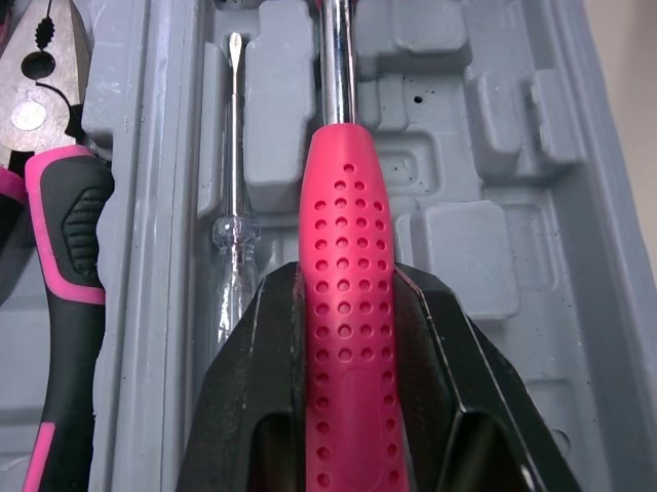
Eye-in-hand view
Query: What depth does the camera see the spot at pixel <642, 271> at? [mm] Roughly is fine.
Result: 99 millimetres
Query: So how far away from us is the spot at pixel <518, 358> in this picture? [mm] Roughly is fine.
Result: 106 millimetres
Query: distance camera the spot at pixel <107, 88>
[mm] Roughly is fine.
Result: 106 millimetres
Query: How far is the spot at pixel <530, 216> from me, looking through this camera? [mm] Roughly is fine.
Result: 116 millimetres
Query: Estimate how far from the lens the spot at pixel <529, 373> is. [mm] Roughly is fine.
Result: 106 millimetres
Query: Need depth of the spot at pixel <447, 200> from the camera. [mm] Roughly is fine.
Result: 120 millimetres
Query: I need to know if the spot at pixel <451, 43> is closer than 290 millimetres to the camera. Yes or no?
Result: Yes
